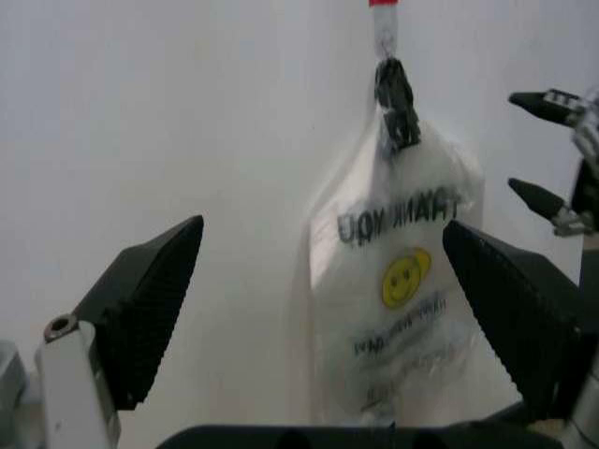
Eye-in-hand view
1. Between the point at (76, 125) and the point at (468, 30), which is nearer the lens?
point at (76, 125)
2. Estimate the distance from the camera to the point at (295, 236). Use centimeters. Leave out the unit.
46.6
3. how far away is the point at (465, 153) from the camera in this shot
Use centimeters. Leave out the unit.
54.1
4. How far would I have to move to get from the point at (17, 191) to the point at (76, 125) in a straight line (centimeters)? Leave out the unit.
8.7
